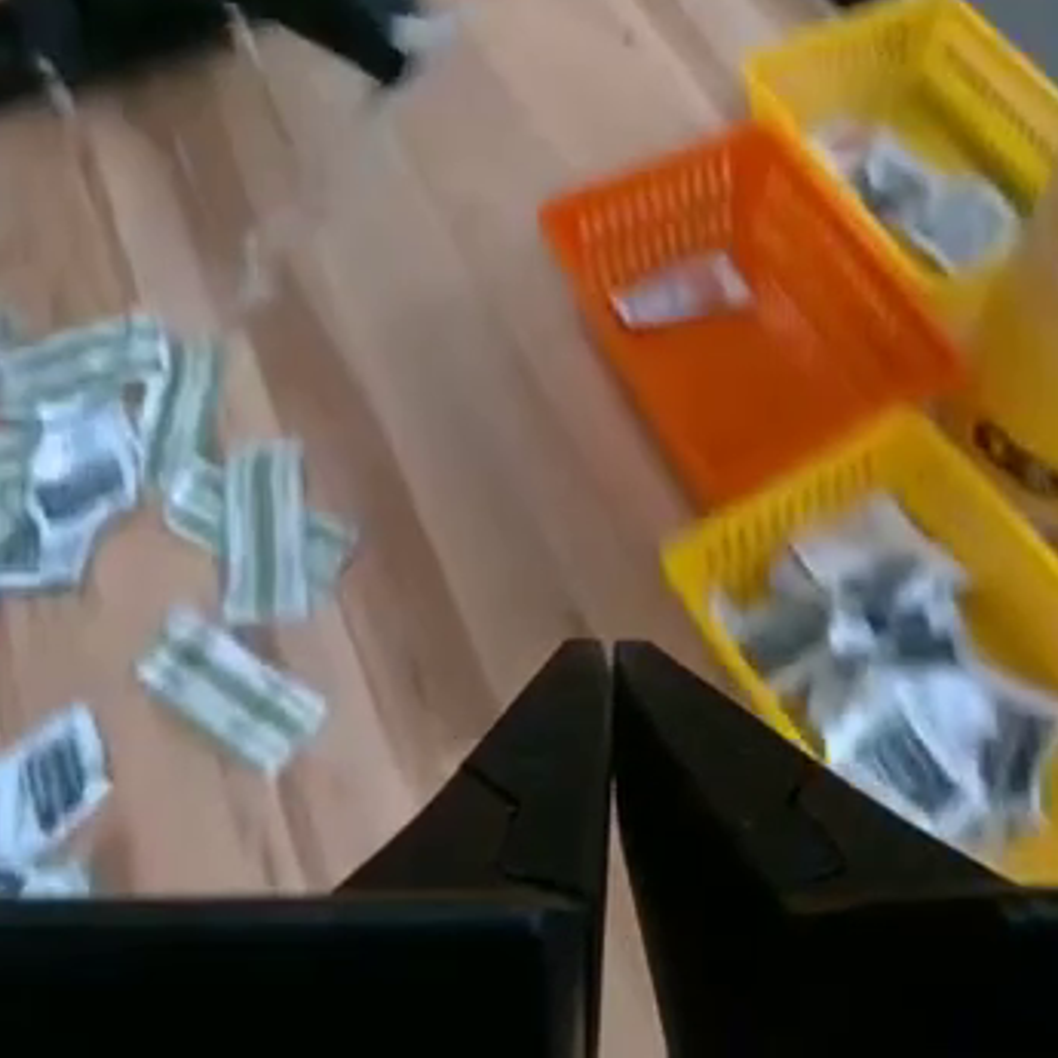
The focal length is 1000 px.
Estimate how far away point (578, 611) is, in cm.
39.5
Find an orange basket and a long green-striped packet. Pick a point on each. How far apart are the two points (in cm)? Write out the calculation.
Orange basket: pixel (746, 381), depth ≈ 43.5 cm
Long green-striped packet: pixel (256, 709), depth ≈ 38.4 cm
Offset in the image plane ≈ 24.1 cm
Depth offset = 43.5 - 38.4 = 5.1 cm
Total distance = sqrt(offset in the image plane^2 + depth offset^2) = sqrt(24.1^2 + 5.1^2) = 24.6 cm
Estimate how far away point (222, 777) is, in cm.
37.4
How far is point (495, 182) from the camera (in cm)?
50.7
